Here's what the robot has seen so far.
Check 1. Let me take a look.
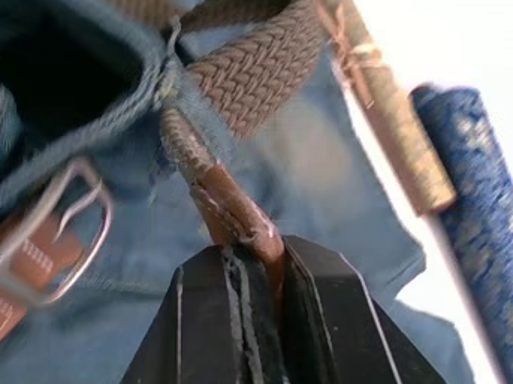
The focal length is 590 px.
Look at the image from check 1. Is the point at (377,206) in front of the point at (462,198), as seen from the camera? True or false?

True.

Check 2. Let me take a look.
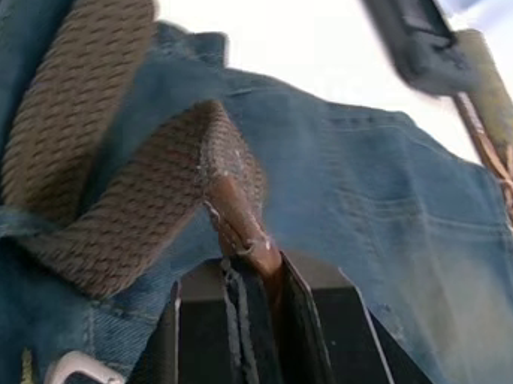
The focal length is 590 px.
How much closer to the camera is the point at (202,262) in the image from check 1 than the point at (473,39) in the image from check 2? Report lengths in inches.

22.2 in.

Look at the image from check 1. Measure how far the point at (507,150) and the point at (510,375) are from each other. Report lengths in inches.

9.4 in.

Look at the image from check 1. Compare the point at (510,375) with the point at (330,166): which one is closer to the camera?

The point at (330,166).

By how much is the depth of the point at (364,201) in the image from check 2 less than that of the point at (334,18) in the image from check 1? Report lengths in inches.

11.3 in.

